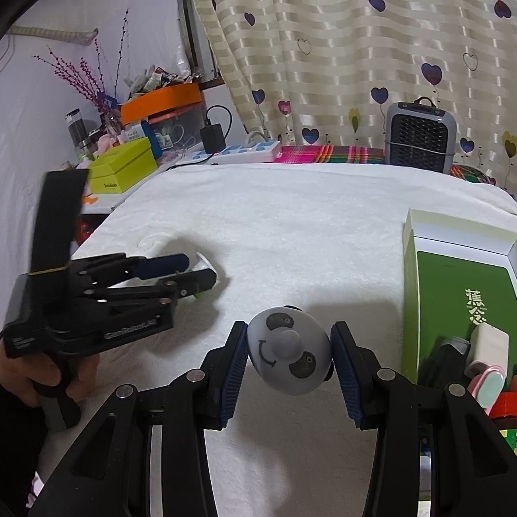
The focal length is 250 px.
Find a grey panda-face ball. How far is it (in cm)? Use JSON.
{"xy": [287, 354], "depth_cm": 9.9}
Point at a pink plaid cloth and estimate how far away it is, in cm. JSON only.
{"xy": [329, 153], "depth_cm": 48.1}
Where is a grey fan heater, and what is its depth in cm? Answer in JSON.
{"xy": [420, 133], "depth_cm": 29.4}
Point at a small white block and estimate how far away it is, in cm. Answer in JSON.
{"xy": [488, 344], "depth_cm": 12.1}
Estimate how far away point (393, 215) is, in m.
0.272
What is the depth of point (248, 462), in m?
0.117
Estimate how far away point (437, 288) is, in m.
0.189
